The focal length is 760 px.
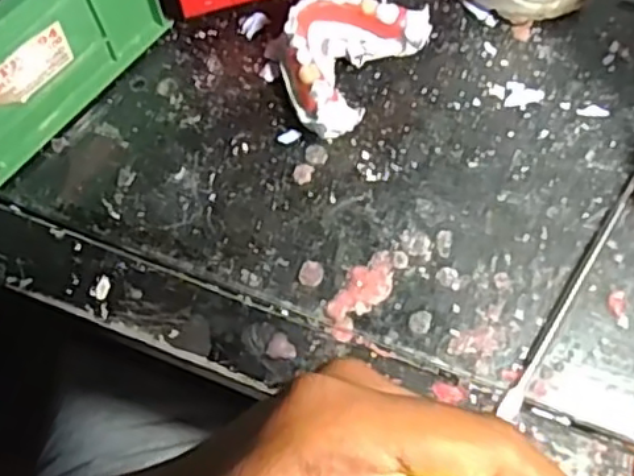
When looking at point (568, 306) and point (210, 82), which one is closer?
point (568, 306)

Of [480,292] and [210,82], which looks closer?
[480,292]

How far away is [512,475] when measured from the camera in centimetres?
19.5

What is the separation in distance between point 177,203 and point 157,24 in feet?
0.329

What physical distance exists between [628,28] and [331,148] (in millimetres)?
171

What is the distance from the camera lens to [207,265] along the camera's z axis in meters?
0.349

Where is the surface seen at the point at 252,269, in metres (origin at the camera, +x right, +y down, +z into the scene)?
(-0.029, 0.013, 0.347)

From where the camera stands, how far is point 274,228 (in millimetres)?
352

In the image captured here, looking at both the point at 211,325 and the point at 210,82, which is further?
the point at 210,82

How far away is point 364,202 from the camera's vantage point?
0.356m

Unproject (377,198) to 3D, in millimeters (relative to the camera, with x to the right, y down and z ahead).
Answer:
(29, -20, 356)

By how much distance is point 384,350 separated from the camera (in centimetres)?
33.5

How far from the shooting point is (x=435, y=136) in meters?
0.367

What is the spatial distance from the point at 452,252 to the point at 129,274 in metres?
0.147

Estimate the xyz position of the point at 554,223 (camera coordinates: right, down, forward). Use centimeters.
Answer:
(11.0, -0.8, 35.0)

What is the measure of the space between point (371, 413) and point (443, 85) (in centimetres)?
22.4

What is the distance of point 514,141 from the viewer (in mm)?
364

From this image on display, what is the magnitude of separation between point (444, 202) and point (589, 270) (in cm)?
7.1

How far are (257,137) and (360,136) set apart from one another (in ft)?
0.165

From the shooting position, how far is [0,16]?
0.294m

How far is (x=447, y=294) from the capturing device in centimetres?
34.0
